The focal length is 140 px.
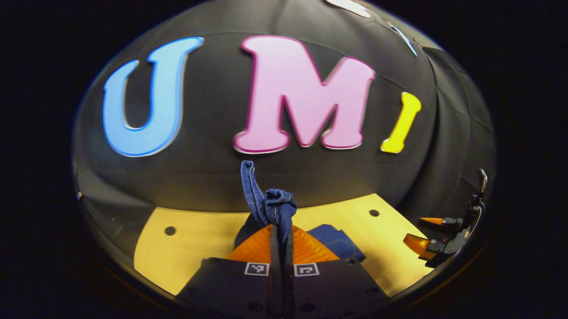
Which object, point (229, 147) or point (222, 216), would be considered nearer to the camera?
point (229, 147)

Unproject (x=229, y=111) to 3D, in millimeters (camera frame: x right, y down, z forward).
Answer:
(-115, -116, 254)

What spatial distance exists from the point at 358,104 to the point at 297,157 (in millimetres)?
228

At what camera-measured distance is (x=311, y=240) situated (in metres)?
0.104

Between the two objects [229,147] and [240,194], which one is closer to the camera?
[229,147]

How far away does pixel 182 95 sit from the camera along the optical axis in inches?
7.86

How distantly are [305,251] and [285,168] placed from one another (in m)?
0.300

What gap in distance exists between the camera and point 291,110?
11.20 inches

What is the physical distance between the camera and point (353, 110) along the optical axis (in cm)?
31.7

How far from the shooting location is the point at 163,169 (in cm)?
28.7

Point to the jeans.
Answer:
(270, 206)

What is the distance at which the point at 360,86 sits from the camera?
28.0 centimetres

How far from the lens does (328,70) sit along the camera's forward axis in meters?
0.244

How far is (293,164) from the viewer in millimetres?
379

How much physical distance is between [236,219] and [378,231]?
57.7 cm

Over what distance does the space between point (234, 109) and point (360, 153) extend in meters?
0.387

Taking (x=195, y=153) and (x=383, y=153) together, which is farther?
(x=383, y=153)

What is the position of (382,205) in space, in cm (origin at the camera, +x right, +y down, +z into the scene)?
(47.9, 24.8, 57.6)
